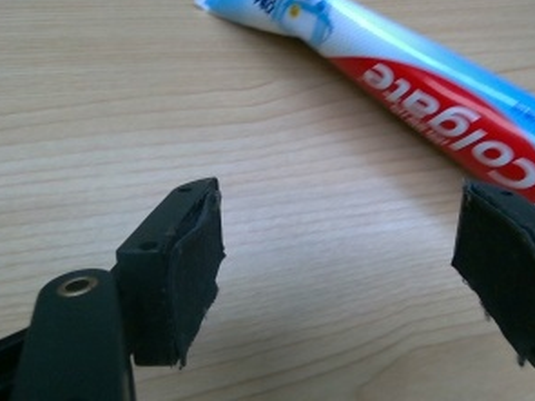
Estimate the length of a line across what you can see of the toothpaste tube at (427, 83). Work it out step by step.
Real span ≈ 2.9 cm
Edges: (407, 122), (446, 50)
Span in the image = sqrt((446 - 407)^2 + (122 - 50)^2) = 82 px
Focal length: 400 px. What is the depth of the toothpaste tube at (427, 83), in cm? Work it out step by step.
Distance from the camera = focal length * real span / span in the image = 400 * 2.9 / 82 = 14.1 cm
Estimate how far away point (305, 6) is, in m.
0.155
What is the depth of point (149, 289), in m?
0.066
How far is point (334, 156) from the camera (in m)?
0.163
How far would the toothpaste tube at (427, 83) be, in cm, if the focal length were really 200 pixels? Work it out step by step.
Distance from the camera = focal length * real span / span in the image = 200 * 2.9 / 82 = 7.1 cm
